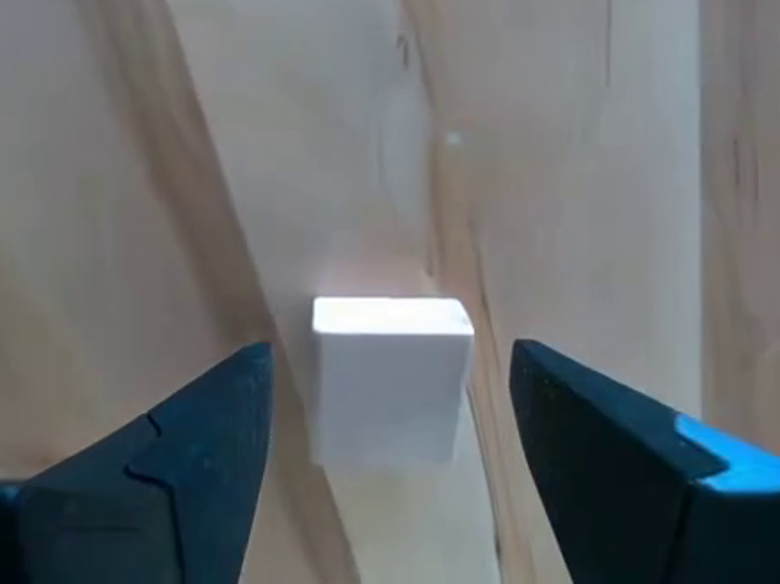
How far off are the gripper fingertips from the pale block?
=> Around 0.004 m, I'd say.
